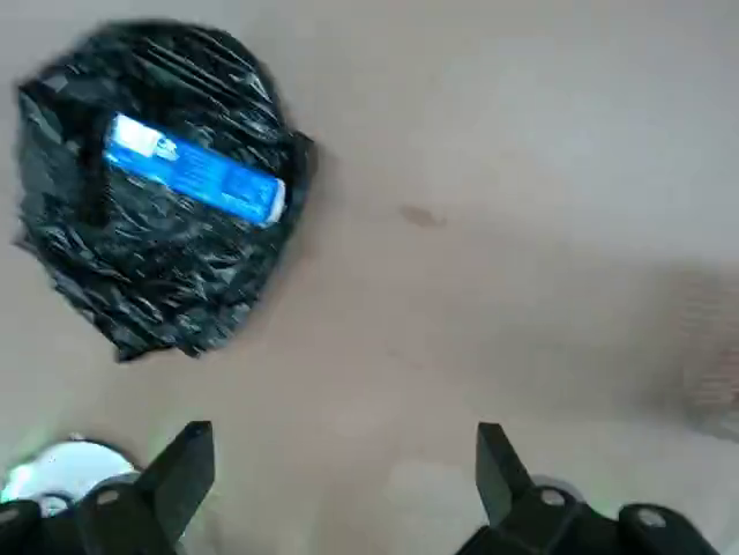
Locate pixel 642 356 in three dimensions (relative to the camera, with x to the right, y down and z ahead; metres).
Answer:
(0.429, 0.115, 0.703)

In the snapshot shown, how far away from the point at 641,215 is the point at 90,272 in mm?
732

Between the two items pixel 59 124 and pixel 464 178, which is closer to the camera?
pixel 59 124

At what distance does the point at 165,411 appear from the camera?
2.159 ft

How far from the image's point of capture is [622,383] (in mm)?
718

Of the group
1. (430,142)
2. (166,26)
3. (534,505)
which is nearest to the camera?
(534,505)

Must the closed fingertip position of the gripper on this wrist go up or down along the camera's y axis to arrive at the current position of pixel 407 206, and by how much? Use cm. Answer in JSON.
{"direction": "up", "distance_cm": 15.2}

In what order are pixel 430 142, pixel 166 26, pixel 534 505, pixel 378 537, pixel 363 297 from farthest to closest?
pixel 378 537, pixel 363 297, pixel 430 142, pixel 166 26, pixel 534 505

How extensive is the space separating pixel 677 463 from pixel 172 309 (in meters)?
0.876

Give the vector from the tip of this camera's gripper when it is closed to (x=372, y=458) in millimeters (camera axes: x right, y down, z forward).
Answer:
(10, 231, 566)

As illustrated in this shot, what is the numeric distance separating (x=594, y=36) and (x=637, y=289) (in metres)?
0.355

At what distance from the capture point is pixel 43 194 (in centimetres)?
51.1

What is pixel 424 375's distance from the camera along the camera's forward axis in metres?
0.677

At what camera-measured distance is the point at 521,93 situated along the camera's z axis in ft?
1.800

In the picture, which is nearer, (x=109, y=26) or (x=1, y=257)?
(x=109, y=26)

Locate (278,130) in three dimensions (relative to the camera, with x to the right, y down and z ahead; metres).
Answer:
(-0.104, -0.173, 0.503)

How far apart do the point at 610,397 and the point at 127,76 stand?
31.69 inches

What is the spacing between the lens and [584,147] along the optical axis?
58.0 centimetres

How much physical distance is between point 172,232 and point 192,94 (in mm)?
171

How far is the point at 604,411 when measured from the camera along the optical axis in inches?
28.89

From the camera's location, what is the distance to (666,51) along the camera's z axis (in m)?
0.548

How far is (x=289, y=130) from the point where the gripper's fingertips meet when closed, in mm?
429

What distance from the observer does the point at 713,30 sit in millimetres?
546

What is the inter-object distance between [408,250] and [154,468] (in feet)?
1.690

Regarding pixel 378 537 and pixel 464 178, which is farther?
pixel 378 537

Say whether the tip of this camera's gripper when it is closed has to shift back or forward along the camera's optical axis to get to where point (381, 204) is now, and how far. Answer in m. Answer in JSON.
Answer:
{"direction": "forward", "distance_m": 0.425}

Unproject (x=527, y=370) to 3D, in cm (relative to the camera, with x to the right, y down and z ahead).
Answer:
(24.1, 13.4, 69.1)
